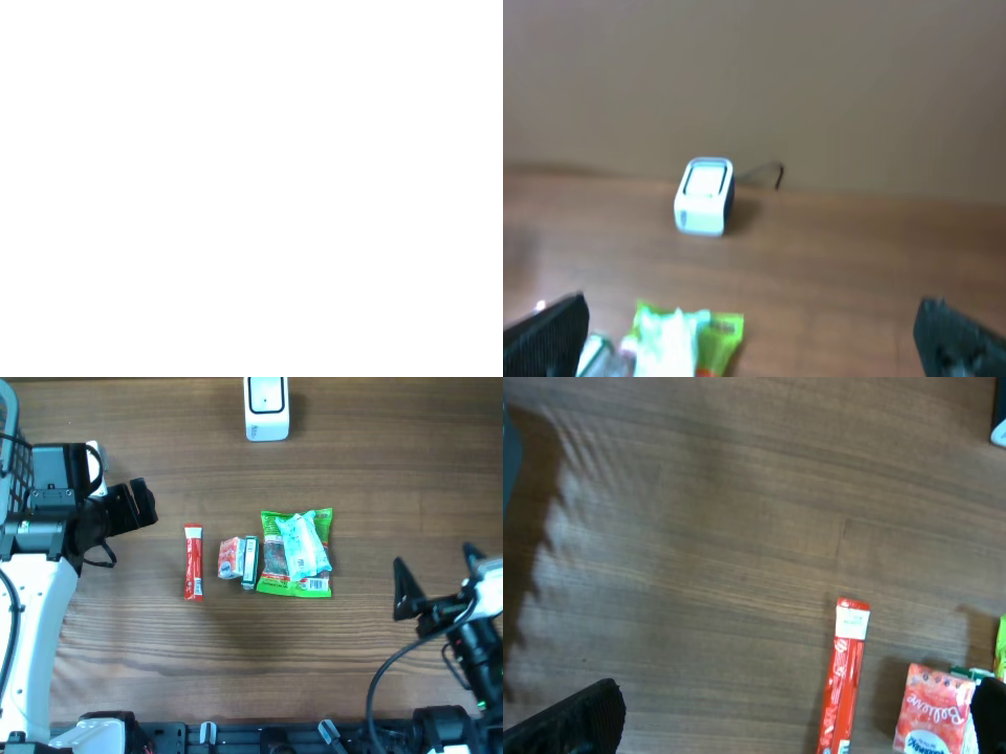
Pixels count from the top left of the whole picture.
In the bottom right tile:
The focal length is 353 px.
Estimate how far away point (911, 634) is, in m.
0.32
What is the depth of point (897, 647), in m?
0.32
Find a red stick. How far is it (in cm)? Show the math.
Location: (844, 686)
Edge pixels: (826, 681), (858, 686)
Size in the image = √((858 − 826)² + (686 − 681)²) = 32 px
True size ≈ 2.7 cm
Depth = focal length × true size ÷ size in the image = 353 × 2.7 ÷ 32 = 29.8 cm
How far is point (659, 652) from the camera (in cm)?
27.4
